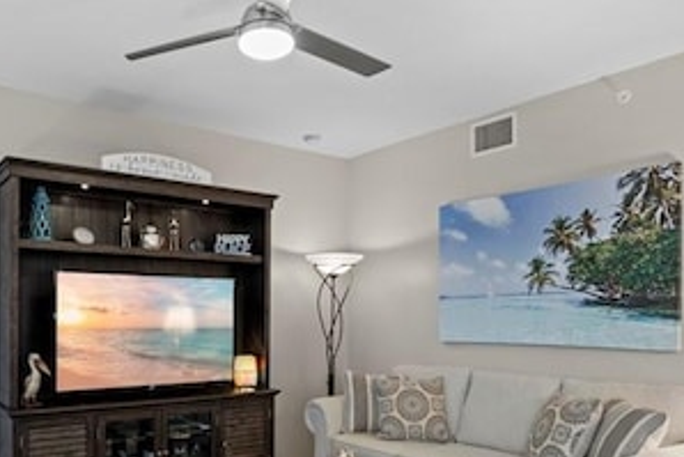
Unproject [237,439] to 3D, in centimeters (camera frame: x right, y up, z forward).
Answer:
(-67, -135, 356)

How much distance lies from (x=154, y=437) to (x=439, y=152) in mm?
2774

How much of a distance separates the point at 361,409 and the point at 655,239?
184cm

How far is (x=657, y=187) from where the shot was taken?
3.49 m

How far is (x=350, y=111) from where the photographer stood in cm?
408

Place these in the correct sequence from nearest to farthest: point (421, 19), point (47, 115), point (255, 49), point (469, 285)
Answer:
point (255, 49), point (421, 19), point (47, 115), point (469, 285)

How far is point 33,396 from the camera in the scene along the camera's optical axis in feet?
9.52

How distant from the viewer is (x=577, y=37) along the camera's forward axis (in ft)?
10.7

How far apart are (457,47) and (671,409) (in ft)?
6.67

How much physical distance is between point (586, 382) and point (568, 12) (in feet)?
6.08

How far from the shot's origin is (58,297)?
308cm

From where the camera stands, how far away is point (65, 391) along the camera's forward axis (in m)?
3.04

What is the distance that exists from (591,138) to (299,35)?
2.15 meters

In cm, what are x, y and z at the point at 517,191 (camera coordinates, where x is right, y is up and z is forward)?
(104, 19, 403)

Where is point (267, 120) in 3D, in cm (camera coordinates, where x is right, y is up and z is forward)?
(-55, 71, 416)

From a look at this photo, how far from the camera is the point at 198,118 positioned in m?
4.04

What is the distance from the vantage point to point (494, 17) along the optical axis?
3.00 metres

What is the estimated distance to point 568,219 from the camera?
377 centimetres

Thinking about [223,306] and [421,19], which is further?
[223,306]

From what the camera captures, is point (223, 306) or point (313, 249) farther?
point (313, 249)

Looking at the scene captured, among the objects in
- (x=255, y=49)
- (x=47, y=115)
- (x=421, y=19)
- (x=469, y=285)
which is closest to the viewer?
(x=255, y=49)

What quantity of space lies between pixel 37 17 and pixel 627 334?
338cm
